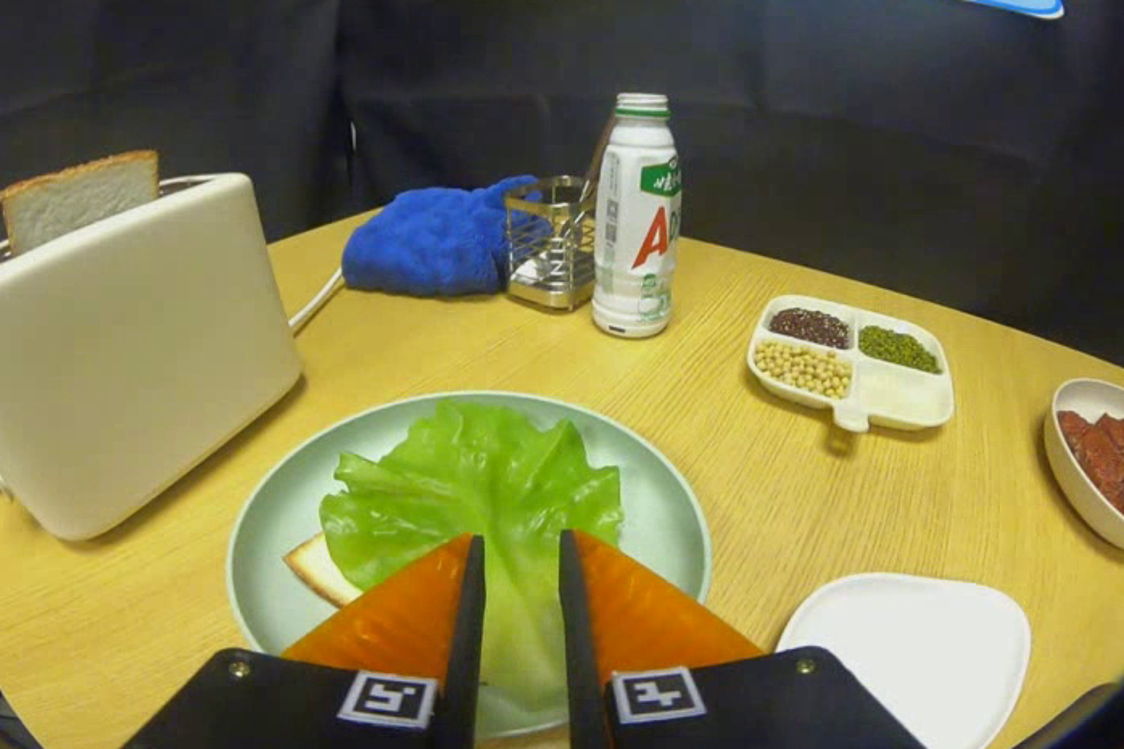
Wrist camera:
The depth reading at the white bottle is 34.4cm.
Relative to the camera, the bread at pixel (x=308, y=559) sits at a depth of 18.1cm.
